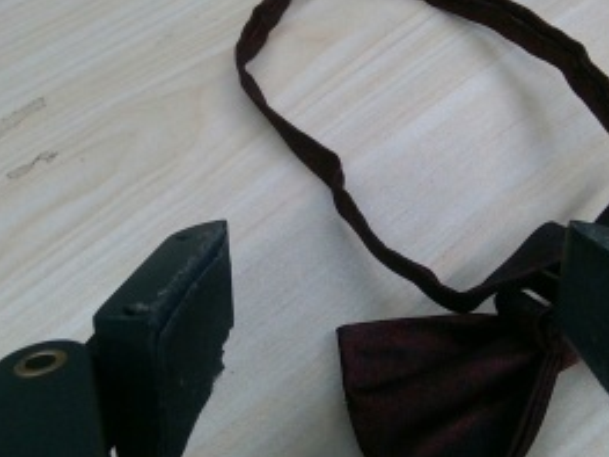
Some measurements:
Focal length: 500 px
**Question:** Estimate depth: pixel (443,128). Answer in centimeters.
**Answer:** 17.2 cm

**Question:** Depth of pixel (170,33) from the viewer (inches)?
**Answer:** 8.2 in

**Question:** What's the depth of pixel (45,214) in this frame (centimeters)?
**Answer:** 17.8 cm

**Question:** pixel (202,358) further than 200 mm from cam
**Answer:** nope

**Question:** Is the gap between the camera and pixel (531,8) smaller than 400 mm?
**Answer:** yep

